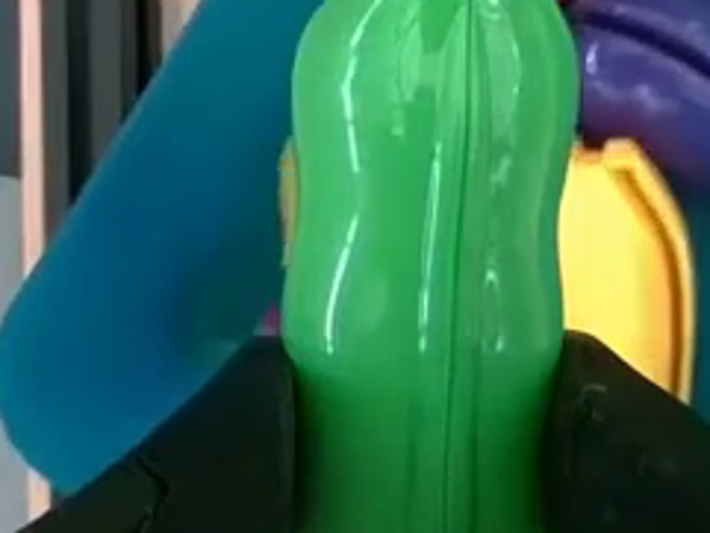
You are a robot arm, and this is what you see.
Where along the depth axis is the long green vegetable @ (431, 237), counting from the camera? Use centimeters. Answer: about 9.0 cm
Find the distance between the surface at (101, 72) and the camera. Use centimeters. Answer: about 20.1 cm
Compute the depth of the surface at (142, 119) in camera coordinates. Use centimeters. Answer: about 15.0 cm
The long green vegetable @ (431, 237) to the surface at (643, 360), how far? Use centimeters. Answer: about 7.6 cm
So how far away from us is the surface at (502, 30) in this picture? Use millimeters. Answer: about 88 mm
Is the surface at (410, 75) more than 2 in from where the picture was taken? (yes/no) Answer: yes
